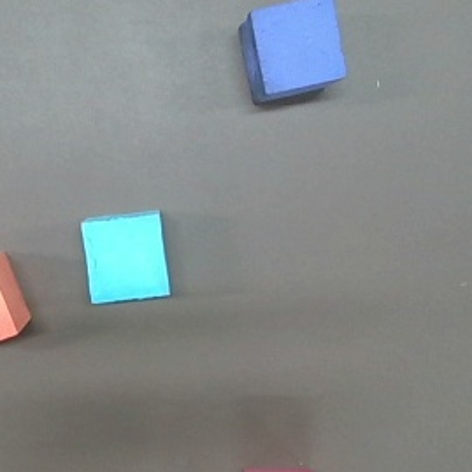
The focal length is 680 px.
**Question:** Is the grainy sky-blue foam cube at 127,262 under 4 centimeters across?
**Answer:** No

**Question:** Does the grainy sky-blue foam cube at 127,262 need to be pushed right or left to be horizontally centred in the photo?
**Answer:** Right

